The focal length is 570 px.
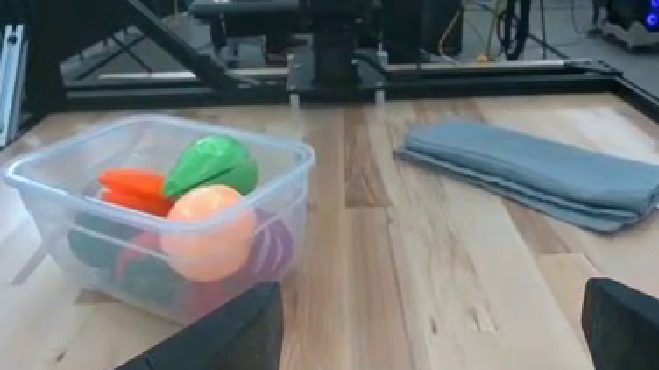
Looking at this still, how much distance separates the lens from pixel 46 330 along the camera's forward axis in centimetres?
35.6

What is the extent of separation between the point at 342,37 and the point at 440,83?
142 mm

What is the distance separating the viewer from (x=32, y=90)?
713mm

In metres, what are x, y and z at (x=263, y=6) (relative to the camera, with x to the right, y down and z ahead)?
(-0.118, -0.328, 1.071)

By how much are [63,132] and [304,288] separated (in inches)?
17.06

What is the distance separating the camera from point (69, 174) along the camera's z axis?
39.8 cm

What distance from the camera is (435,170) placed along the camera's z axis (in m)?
0.532

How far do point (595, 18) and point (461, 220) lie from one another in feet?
16.710

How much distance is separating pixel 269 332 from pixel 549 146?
0.494m

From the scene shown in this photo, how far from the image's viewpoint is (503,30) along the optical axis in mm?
1531

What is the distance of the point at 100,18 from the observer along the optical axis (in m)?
0.754

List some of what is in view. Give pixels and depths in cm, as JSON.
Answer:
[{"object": "produce", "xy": [197, 209], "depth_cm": 32.1}]

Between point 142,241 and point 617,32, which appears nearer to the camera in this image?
point 142,241

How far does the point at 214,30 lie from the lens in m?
1.113

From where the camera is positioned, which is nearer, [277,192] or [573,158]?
[277,192]

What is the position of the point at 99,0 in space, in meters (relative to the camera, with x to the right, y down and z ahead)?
(-0.284, -0.228, 0.738)

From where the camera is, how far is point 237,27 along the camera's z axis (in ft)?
3.600
